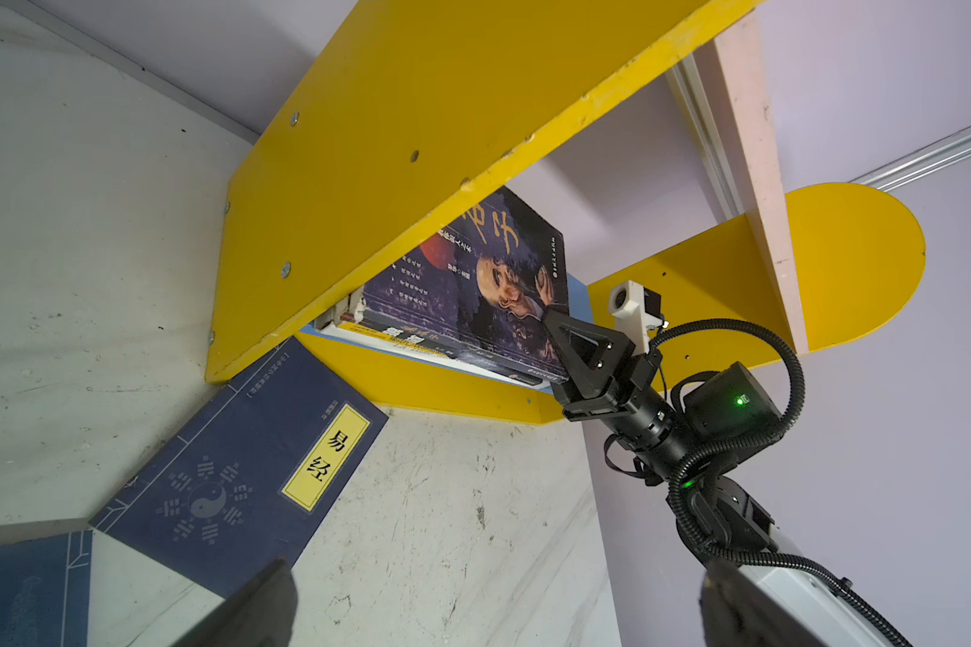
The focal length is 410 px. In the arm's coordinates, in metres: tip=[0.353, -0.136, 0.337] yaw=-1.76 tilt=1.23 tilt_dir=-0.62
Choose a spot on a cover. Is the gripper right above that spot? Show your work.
Cover: at (467, 293)
Where the gripper would land: (123, 619)
Offset right in the picture ≈ 0.088 m
Offset up in the picture ≈ 0.197 m
Picture right, in the arm's axes = (cos(yaw), sin(yaw)) = (cos(-1.76), sin(-1.76)) = (-0.188, -0.982)
Picture up, in the arm's axes = (-sin(yaw), cos(yaw)) = (0.982, -0.188)
Move = offset right · picture right + offset up · picture up = 0.088 · (-0.188, -0.982) + 0.197 · (0.982, -0.188) = (0.177, -0.123) m
Goal = tip + move = (0.353, -0.136) + (0.177, -0.123) = (0.530, -0.259) m
Distance to move = √(0.177² + (-0.123)²) = 0.216 m
Lined up (within 0.02 m)? 0.216 ≥ 0.02, so no
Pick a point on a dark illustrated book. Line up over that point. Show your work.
Dark illustrated book: at (228, 502)
Where the gripper would land: (123, 619)
Offset right in the picture ≈ 0.035 m
Offset up in the picture ≈ 0.074 m
Picture right, in the arm's axes = (cos(yaw), sin(yaw)) = (cos(-1.76), sin(-1.76)) = (-0.188, -0.982)
Picture up, in the arm's axes = (-sin(yaw), cos(yaw)) = (0.982, -0.188)
Move = offset right · picture right + offset up · picture up = 0.035 · (-0.188, -0.982) + 0.074 · (0.982, -0.188) = (0.066, -0.048) m
Goal = tip + move = (0.353, -0.136) + (0.066, -0.048) = (0.419, -0.184) m
Distance to move = √(0.066² + (-0.048)²) = 0.082 m
Lined up to begin with (within 0.02 m)? 0.082 ≥ 0.02, so no
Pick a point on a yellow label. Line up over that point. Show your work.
Yellow label: at (319, 468)
Where the gripper would land: (123, 619)
Offset right in the picture ≈ 0.097 m
Offset up in the picture ≈ 0.112 m
Picture right, in the arm's axes = (cos(yaw), sin(yaw)) = (cos(-1.76), sin(-1.76)) = (-0.188, -0.982)
Picture up, in the arm's axes = (-sin(yaw), cos(yaw)) = (0.982, -0.188)
Move = offset right · picture right + offset up · picture up = 0.097 · (-0.188, -0.982) + 0.112 · (0.982, -0.188) = (0.092, -0.116) m
Goal = tip + move = (0.353, -0.136) + (0.092, -0.116) = (0.445, -0.252) m
Distance to move = √(0.092² + (-0.116)²) = 0.148 m
Lined up to begin with (within 0.02 m)? 0.148 ≥ 0.02, so no
